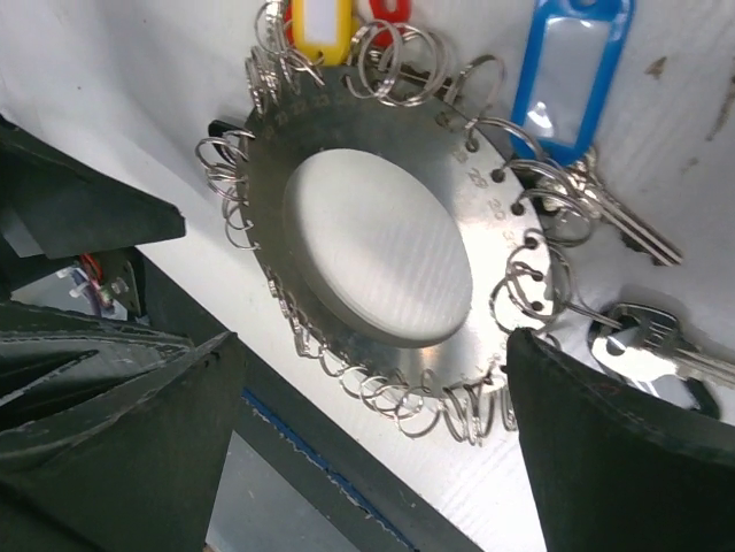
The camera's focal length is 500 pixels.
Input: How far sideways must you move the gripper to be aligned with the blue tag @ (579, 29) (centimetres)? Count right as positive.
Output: 4.9
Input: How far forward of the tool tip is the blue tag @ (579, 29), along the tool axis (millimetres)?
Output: 39
